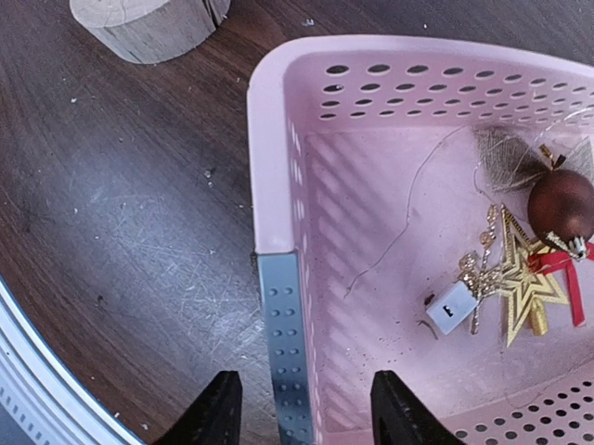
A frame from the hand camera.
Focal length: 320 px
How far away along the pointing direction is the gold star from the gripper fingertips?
~2.8 inches

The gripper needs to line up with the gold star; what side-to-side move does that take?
5.7 inches to the right

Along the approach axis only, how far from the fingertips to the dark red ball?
~2.5 inches

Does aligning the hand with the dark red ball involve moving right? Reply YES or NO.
YES

